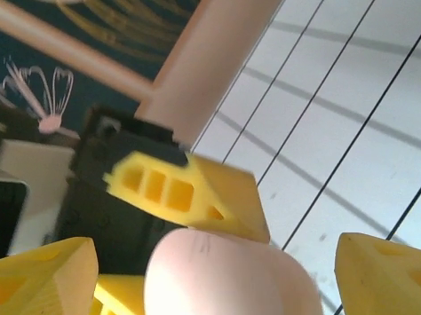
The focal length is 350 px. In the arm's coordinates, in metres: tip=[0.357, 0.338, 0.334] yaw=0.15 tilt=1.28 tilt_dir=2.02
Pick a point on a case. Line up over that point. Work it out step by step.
Case: at (226, 280)
Spot straight below the gripper: (216, 254)
Error right in the picture: about 0.003 m
Error up in the picture: about -0.008 m
Picture right, in the arm's axes = (cos(yaw), sin(yaw)) = (cos(0.15), sin(0.15)) = (0.989, 0.149)
Picture up, in the arm's axes = (-sin(yaw), cos(yaw)) = (-0.149, 0.989)
Move = error right * picture right + error up * picture up = 0.003 * (0.989, 0.149) + (-0.008) * (-0.149, 0.989) = (0.004, -0.007) m
New position = tip + move = (0.357, 0.338) + (0.004, -0.007) = (0.361, 0.331) m
Length of the move = sqrt(0.004^2 + (-0.007)^2) = 0.008 m
Lined up to begin with (within 0.02 m)? 0.008 < 0.02, so yes
